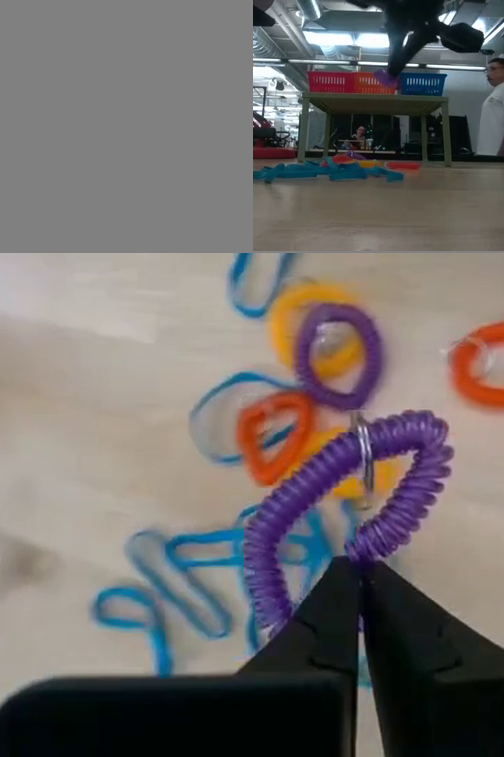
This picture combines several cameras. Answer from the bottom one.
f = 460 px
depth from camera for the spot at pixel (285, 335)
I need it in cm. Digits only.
26
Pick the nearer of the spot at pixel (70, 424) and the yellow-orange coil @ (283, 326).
yellow-orange coil @ (283, 326)
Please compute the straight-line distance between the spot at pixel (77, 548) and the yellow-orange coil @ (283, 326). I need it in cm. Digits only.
19
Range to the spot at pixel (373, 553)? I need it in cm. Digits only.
10
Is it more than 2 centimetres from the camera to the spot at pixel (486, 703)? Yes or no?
Yes.
